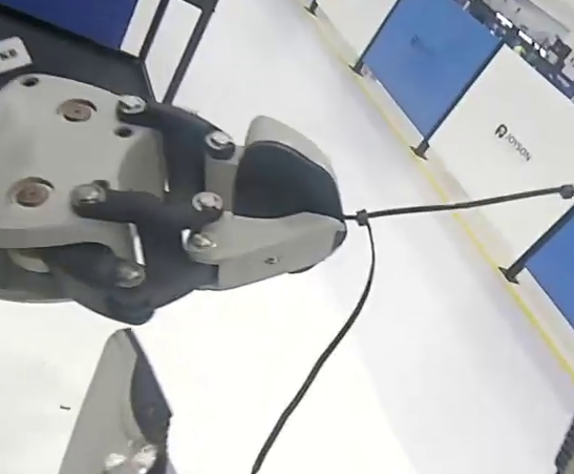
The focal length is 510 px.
**Question:** Check if the spot at pixel (403, 241) is closer to camera than the spot at pixel (228, 450).
**Answer:** No

**Question:** Which one is closer to the lens, the spot at pixel (64, 31) or the spot at pixel (495, 146), in this image?
**Answer:** spot at pixel (64, 31)

**Question:** Guess how far the spot at pixel (567, 390) is from the lens. Use centimetres. Leave out the unit.
**Answer:** 262

**Question:** Say which is more distant from the camera: the spot at pixel (345, 132) or the spot at pixel (531, 446).
**Answer:** spot at pixel (345, 132)

**Question:** What's the length of the vector from the spot at pixel (495, 146) to the spot at pixel (531, 446)? Use centimetres. Leave out the unit.
**Answer:** 234

